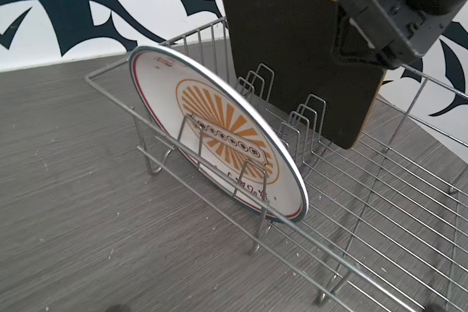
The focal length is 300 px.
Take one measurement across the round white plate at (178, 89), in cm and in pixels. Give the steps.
Real size ≈ 18.2 cm
Edge pixels: (134, 49), (306, 210)
Size in the image = √((306 − 134)² + (210 − 49)²) = 236 px
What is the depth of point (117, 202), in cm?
32.2
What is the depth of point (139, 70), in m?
0.261
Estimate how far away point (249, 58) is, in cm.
38.7
